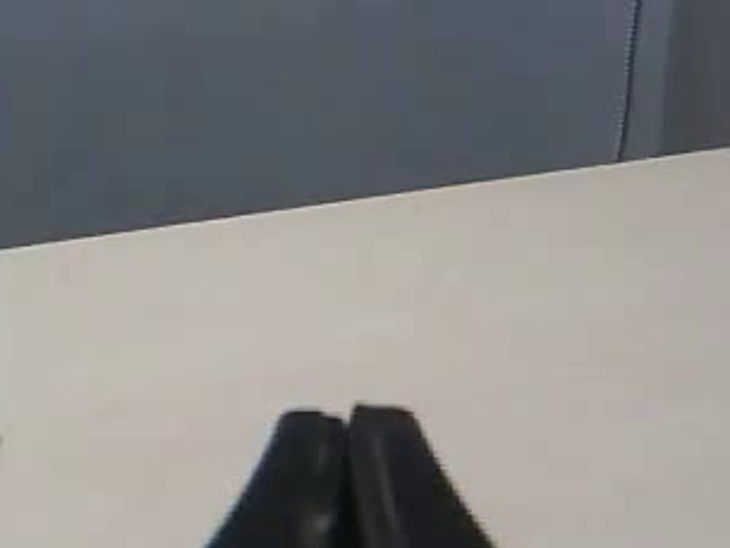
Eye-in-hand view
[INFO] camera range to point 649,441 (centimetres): 51.6
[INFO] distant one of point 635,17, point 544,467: point 635,17
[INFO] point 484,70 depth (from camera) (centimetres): 93.5
